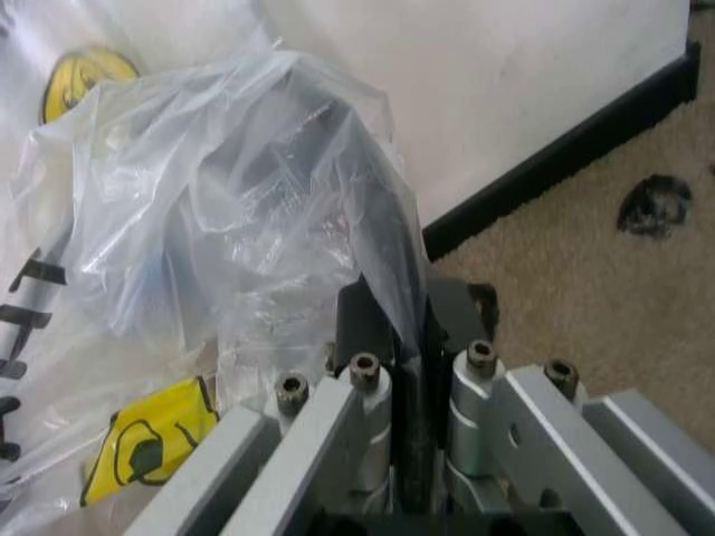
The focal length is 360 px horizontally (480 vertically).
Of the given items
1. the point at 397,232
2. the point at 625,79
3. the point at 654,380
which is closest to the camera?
the point at 397,232

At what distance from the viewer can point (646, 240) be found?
389mm

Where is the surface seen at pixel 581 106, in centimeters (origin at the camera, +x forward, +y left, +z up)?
(41.7, -26.6, 14.5)

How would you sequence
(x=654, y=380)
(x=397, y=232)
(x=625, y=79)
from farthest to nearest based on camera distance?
(x=625, y=79)
(x=654, y=380)
(x=397, y=232)

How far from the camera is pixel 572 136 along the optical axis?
43.4cm

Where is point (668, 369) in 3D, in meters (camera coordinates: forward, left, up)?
(0.336, -0.296, -0.068)

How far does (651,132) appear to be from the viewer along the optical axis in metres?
0.43

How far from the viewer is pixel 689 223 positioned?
0.37 metres

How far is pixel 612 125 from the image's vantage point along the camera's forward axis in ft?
1.41

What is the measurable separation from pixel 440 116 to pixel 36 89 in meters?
0.38

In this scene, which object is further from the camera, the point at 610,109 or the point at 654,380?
the point at 610,109

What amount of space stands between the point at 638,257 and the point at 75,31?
1.776ft

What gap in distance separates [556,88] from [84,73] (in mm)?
458

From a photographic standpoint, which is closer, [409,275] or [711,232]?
[409,275]

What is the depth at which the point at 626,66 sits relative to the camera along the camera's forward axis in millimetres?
395

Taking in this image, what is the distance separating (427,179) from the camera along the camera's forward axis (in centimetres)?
44.6

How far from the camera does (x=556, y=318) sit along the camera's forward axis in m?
0.41

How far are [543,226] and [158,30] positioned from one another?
437 mm

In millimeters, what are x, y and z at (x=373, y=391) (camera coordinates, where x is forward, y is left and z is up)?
(85, -5, -21)

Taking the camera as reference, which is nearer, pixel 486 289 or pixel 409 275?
pixel 409 275

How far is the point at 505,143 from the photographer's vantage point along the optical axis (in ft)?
1.42

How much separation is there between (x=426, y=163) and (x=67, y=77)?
35.2cm

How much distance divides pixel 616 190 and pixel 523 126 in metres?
0.13
